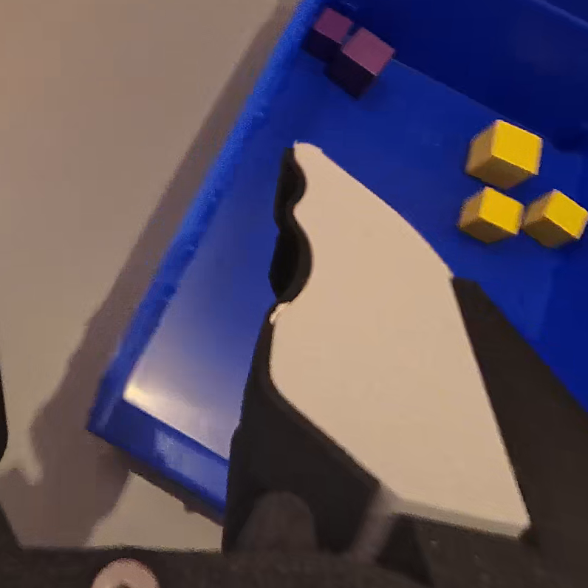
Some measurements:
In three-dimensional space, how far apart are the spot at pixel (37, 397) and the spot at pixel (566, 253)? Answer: 29.9 cm
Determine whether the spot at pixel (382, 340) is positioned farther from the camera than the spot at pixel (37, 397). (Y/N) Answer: N
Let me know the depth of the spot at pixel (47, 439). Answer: 26.9 cm
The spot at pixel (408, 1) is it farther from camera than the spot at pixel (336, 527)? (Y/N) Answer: Y
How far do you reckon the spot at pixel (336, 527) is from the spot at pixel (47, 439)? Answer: 22.9 cm
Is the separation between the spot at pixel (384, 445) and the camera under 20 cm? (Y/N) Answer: Y
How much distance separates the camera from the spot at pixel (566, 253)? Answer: 38.8 cm
